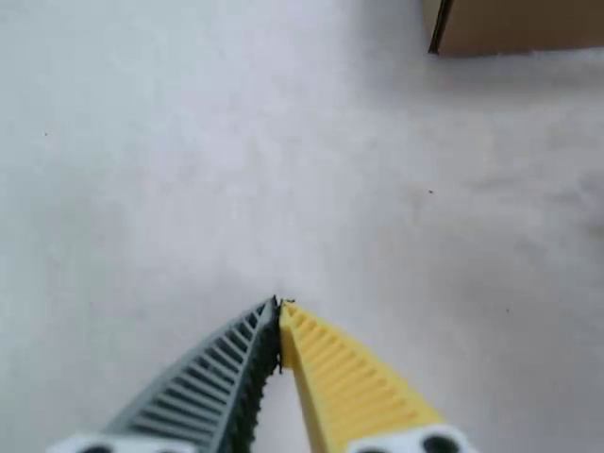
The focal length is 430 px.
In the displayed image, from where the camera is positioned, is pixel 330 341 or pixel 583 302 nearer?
pixel 330 341

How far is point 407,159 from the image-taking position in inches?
7.26

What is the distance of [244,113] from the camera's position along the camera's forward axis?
20.1 cm

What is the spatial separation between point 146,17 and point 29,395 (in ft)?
0.619

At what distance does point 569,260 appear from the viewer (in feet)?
0.536

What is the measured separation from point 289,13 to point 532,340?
0.186 meters

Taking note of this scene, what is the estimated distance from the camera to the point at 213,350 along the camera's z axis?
0.102m

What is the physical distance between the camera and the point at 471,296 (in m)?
0.163

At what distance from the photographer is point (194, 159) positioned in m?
0.195

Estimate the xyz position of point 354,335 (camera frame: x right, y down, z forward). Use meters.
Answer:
(0.020, 0.041, 0.163)

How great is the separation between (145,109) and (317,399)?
16.8cm

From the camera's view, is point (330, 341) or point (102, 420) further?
point (102, 420)

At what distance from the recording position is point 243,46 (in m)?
0.214

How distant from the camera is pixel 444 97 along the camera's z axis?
19.2cm

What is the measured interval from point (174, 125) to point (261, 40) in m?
0.062

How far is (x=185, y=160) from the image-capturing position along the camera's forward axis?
0.641 ft

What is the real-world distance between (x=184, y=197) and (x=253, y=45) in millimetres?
86

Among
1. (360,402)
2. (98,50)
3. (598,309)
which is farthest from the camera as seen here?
(98,50)

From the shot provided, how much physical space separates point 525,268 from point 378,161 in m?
0.072

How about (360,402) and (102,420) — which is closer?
(360,402)

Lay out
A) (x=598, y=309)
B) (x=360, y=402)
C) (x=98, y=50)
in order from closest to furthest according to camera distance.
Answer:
(x=360, y=402) < (x=598, y=309) < (x=98, y=50)

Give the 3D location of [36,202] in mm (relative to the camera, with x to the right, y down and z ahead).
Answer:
(-122, -12, 196)

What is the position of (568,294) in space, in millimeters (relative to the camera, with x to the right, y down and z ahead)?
(99, 25, 159)
